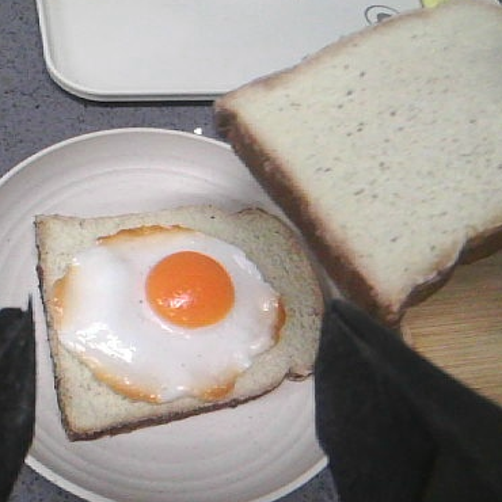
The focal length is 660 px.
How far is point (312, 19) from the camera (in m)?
0.51
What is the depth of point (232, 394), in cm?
28.9
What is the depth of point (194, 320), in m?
0.30
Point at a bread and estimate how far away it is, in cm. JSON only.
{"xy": [414, 147], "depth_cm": 24.8}
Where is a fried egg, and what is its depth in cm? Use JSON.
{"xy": [164, 308], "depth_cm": 29.9}
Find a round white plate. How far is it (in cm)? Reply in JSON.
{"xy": [228, 461], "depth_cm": 28.3}
